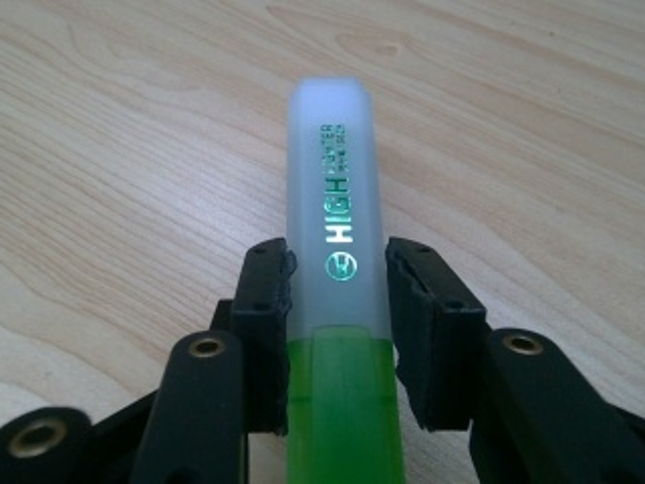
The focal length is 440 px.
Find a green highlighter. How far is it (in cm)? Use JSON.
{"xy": [343, 402], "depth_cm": 7.4}
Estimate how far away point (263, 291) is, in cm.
7.5
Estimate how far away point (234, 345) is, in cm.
6.7
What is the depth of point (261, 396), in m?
0.073
